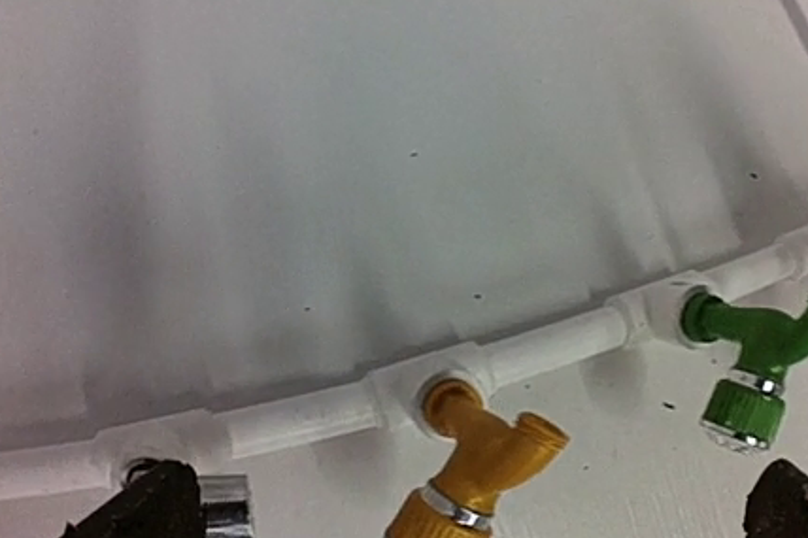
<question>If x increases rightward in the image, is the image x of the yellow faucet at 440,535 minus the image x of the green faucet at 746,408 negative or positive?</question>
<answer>Negative</answer>
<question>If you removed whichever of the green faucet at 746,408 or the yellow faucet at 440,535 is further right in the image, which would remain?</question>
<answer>The yellow faucet</answer>
